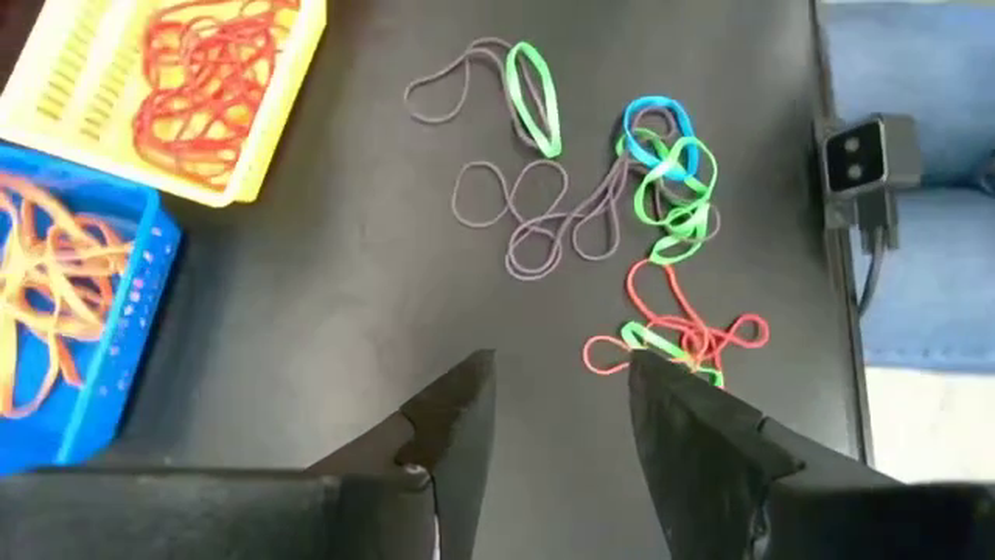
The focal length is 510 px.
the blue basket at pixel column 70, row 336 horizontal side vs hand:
left
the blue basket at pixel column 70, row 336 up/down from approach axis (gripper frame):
down 0.062 m
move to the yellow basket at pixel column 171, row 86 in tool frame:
left 0.206 m, up 0.065 m and forward 0.218 m
